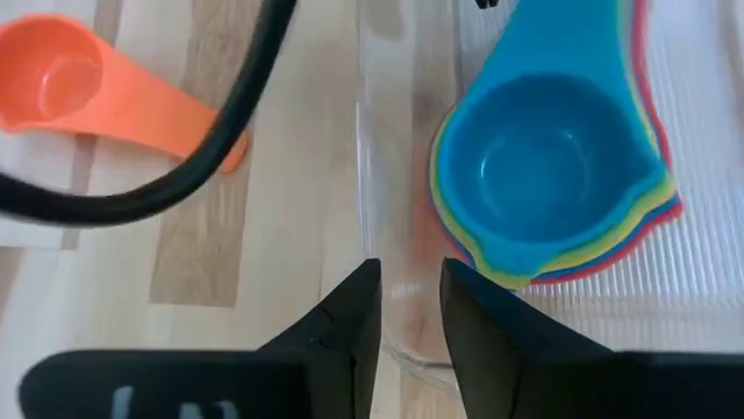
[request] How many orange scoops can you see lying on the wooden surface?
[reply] There is one orange scoop on the wooden surface.
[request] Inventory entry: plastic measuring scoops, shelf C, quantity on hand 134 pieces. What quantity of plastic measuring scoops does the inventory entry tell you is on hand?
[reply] The entry lists 134 pieces on hand.
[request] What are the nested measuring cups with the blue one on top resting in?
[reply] They are resting in a clear plastic tray or container.
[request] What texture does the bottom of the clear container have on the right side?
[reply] Fine parallel ridges
[request] Is the spot seen at (370, 175) right of the gripper or left of it? Format: JSON
[reply] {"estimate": "left"}
